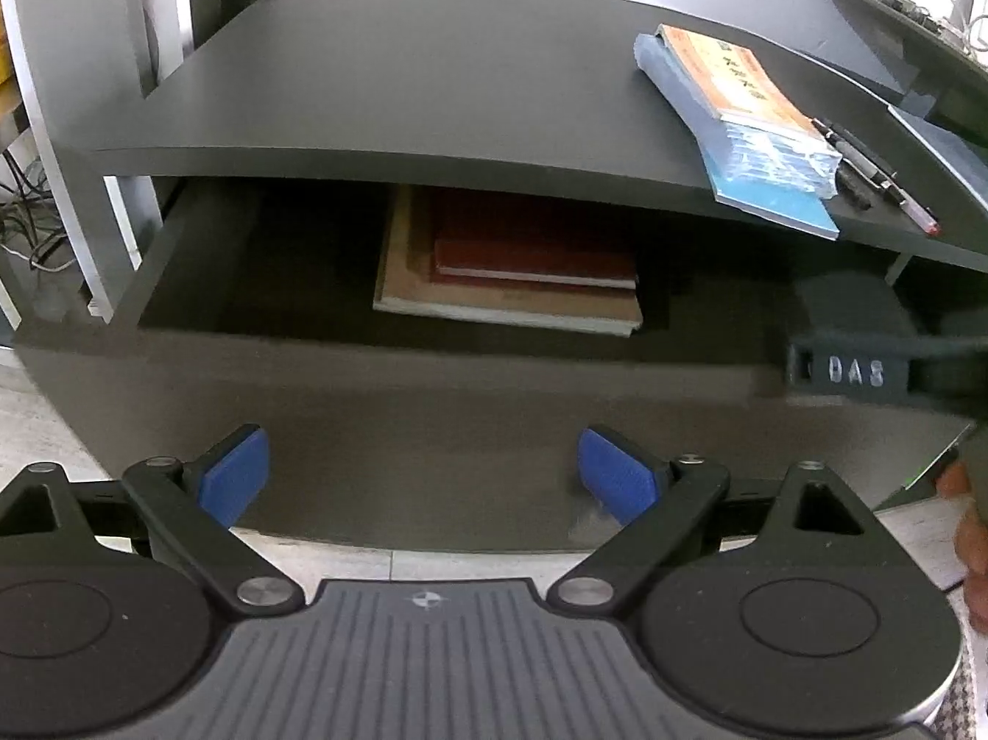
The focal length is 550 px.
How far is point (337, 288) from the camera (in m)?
0.395
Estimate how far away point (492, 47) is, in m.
0.400
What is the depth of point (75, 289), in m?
0.747
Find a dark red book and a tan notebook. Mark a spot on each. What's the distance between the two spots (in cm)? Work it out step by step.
Dark red book: at (506, 237), depth ~ 40.4 cm
Tan notebook: at (408, 290), depth ~ 38.0 cm
Gap in the image plane ~ 8.2 cm
Depth gap = 40.4 - 38.0 = 2.4 cm
Total distance = sqrt(gap in the image plane**2 + depth gap**2) = sqrt(8.2**2 + 2.4**2) = 8.5 cm
